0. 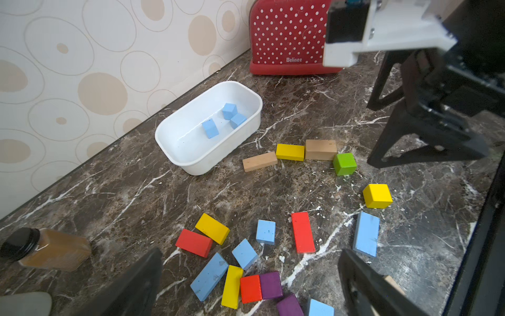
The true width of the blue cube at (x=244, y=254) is 3.0 cm.
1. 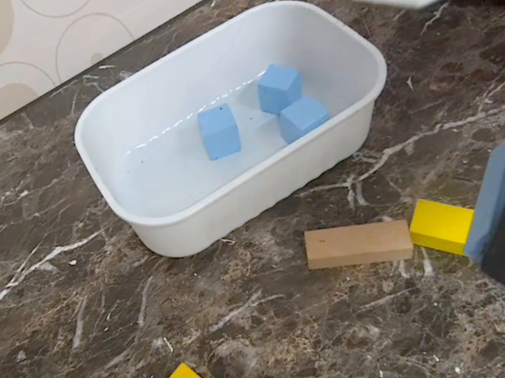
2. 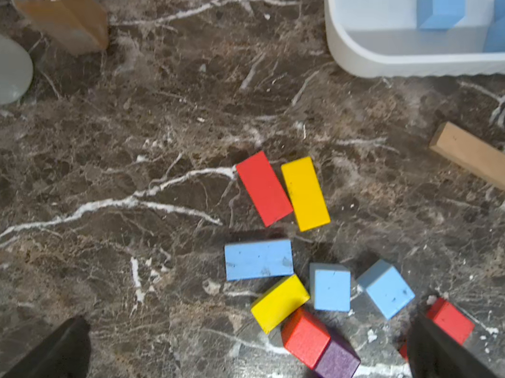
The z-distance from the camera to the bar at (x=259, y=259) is 28.4 cm.
